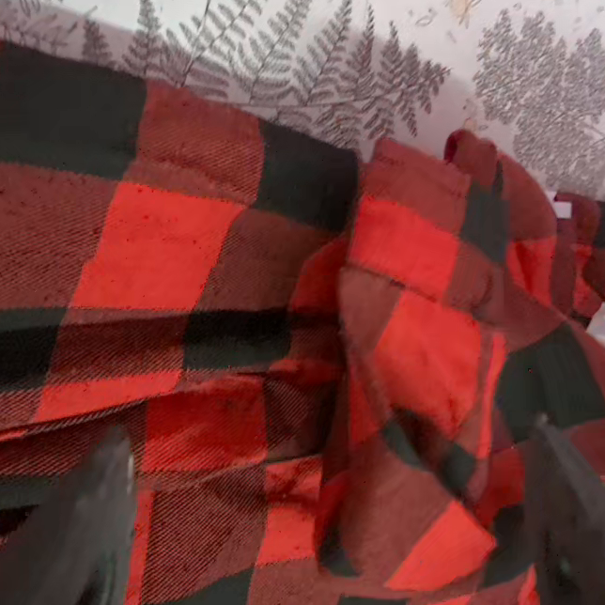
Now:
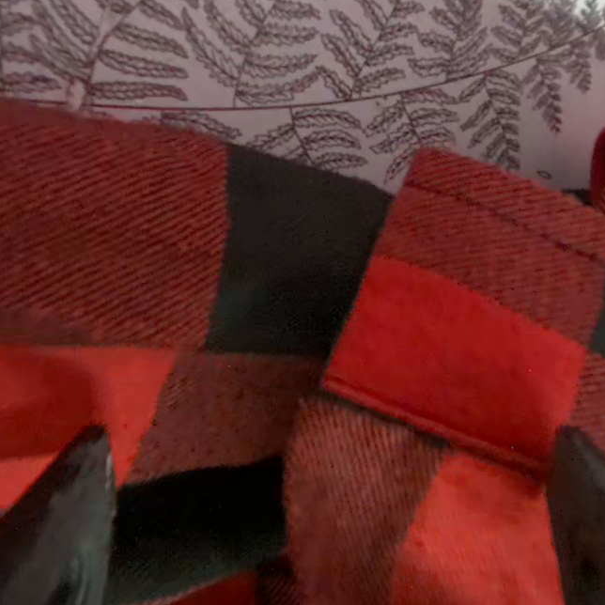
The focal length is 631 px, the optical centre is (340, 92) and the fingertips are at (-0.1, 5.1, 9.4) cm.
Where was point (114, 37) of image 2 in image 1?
[196, 62]
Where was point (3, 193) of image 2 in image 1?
[166, 119]
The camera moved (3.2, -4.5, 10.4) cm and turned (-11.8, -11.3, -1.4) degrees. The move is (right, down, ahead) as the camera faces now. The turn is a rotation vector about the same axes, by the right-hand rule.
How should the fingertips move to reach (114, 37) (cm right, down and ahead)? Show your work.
In image 1: (196, 62)
Lens distortion: small
Without the rotation = (196, 62) rotated by (11.8, 11.3, 1.4) degrees = (323, -71)
Disparity in x = 323 - 114 = 209 px
Pixels from centre = 323 - 340 = -17 px
Depth = (focal length * move right - pixels from centre * move ahead) / disparity = (631 * 3.2 - (-17) * 10.4) / 209 = (2019.2 - (-176.8)) / 209 = 2196 / 209 = 10.5 cm
Right of the camera = (x - centre x) * depth / focal length = (114 - 340) * 10.5 / 631 = -3.8 cm
Down from the camera = (y - centre y) * depth / focal length = (37 - 92) * 10.5 / 631 = -0.9 cm
Offset = (right, down, depth) - fingertips = (-3.8, -0.9, 10.5) - (-0.1, 5.1, 9.4) = (-3.7, -6.0, 1.1) cm
Is that point where the fingertips would close? no
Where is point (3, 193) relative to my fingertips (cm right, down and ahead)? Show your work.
In image 1: (166, 119)
Lens distortion: small
Without the rotation = (166, 119) rotated by (11.8, 11.3, 1.4) degrees = (295, -14)
Disparity in x = 295 - 3 = 292 px
Pixels from centre = 295 - 340 = -45 px
Depth = (focal length * move right - pixels from centre * move ahead) / disparity = (631 * 3.2 - (-45) * 10.4) / 292 = (2019.2 - (-468)) / 292 = 2487.2 / 292 = 8.5 cm
Right of the camera = (x - centre x) * depth / focal length = (3 - 340) * 8.5 / 631 = -4.5 cm
Down from the camera = (y - centre y) * depth / focal length = (193 - 92) * 8.5 / 631 = 1.4 cm
Offset = (right, down, depth) - fingertips = (-4.5, 1.4, 8.5) - (-0.1, 5.1, 9.4) = (-4.4, -3.7, -0.9) cm
Is that point where the fingertips would close? no
